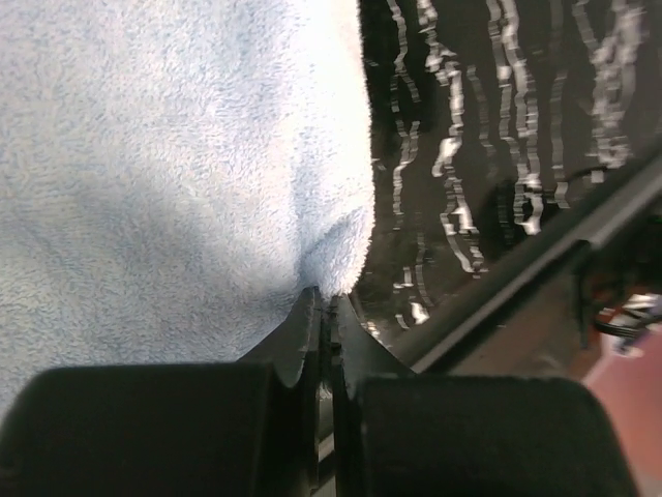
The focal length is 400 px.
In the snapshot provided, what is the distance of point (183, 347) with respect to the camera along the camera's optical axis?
5.19 inches

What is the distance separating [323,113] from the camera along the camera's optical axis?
0.14 m

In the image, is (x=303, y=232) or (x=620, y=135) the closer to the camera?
(x=303, y=232)

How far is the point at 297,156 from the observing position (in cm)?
13.8

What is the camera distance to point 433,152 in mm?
196

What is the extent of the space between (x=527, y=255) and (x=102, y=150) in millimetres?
243

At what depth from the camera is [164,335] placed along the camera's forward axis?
128 millimetres

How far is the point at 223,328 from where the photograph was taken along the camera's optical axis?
0.14 metres

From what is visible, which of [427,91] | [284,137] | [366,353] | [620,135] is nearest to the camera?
[366,353]

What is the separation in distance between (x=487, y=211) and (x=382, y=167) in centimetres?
8.3

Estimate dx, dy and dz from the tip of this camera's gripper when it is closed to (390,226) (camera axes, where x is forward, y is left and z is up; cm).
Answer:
(4.0, -2.9, 3.1)

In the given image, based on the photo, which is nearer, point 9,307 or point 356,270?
point 9,307

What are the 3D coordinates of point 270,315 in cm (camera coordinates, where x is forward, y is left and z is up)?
(14.6, 2.2, -2.3)

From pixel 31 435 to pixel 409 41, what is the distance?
18.9cm

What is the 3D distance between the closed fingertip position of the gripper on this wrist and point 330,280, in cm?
1.6

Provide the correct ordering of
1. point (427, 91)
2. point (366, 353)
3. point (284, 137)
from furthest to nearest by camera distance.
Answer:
point (427, 91) > point (284, 137) > point (366, 353)

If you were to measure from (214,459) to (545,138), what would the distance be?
0.887 feet

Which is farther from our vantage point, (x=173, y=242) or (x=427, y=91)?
(x=427, y=91)

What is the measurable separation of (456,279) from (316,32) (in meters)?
0.15

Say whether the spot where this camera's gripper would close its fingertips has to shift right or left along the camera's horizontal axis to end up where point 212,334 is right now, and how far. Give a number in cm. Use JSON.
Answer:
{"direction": "left", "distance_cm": 3.9}

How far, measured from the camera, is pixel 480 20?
197mm

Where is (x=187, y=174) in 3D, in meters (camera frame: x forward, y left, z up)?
(0.123, 0.044, 0.024)

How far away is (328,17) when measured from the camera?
5.34 inches

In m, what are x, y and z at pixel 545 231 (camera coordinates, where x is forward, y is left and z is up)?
(0.268, -0.142, 0.014)

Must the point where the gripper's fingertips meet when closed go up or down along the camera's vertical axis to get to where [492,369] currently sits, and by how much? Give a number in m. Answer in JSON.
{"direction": "down", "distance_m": 0.056}

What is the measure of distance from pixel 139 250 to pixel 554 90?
25.0 centimetres

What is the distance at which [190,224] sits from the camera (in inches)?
4.94
